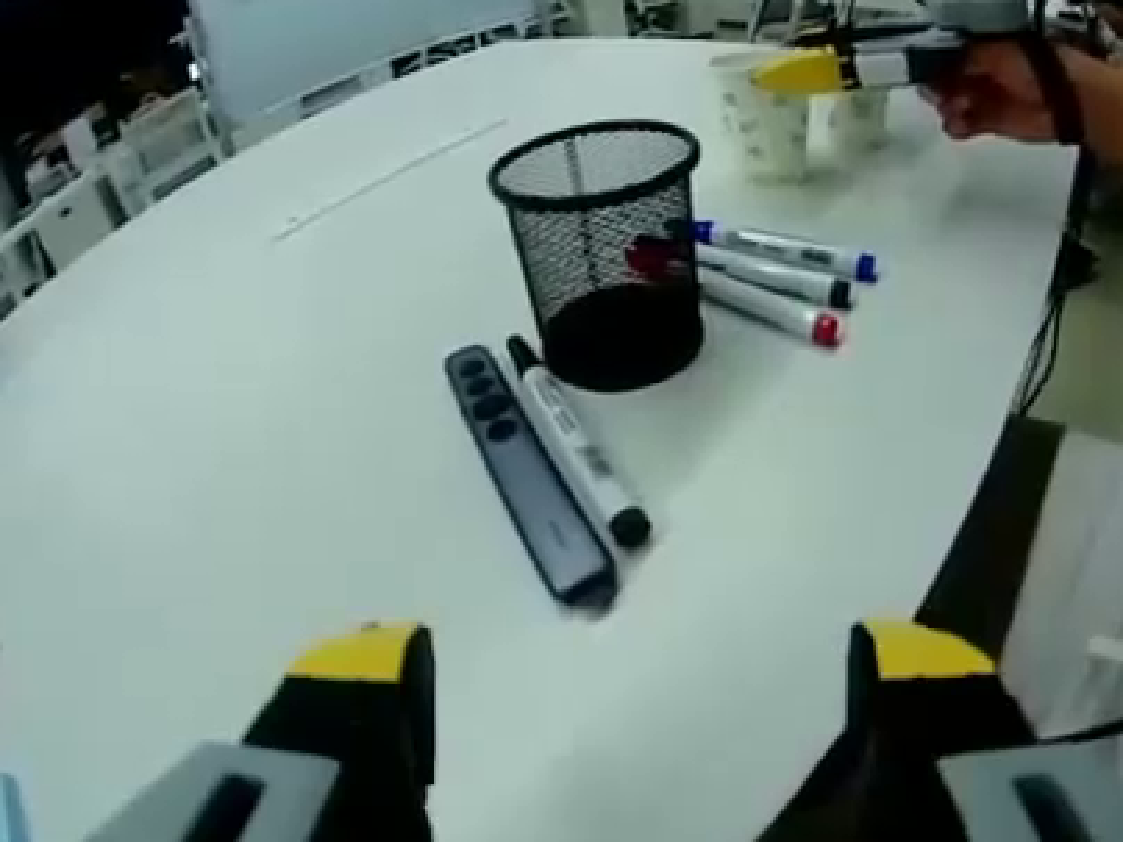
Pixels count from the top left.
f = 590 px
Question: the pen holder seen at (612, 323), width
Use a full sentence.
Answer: The true width of the pen holder seen at (612, 323) is 7.2 centimeters.

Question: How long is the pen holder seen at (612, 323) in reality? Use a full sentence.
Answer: Judging from the image, the pen holder seen at (612, 323) is about 12.6 centimeters long.

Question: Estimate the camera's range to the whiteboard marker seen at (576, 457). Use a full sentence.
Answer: The image puts the whiteboard marker seen at (576, 457) at a depth of 22.1 centimeters.

